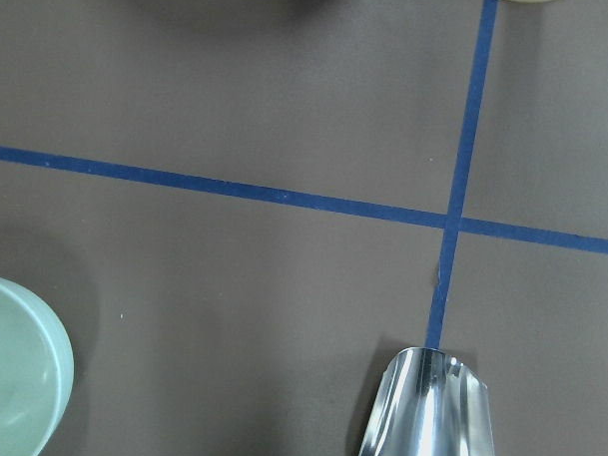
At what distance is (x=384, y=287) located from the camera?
0.324 meters

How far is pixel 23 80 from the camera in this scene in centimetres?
32.4

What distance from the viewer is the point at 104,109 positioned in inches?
12.75

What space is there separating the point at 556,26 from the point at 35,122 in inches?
14.55

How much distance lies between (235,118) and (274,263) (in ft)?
0.347

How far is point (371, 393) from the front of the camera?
12.84 inches

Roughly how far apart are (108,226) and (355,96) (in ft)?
0.644

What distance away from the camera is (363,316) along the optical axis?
325 millimetres

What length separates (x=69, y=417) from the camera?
331 mm

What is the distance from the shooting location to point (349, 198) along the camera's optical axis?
1.058ft

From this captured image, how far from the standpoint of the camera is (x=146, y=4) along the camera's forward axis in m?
0.321

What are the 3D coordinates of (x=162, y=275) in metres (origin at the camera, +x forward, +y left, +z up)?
(0.327, 0.100, -0.034)

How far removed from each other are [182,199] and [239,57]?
0.350ft

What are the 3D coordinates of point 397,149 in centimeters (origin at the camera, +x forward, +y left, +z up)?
(32.1, -6.5, 5.5)

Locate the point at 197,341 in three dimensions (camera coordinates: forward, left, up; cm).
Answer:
(32.8, 7.6, -8.1)

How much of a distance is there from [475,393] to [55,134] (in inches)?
13.44

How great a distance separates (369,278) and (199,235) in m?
0.124

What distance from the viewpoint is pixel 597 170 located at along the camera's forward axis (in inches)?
12.56
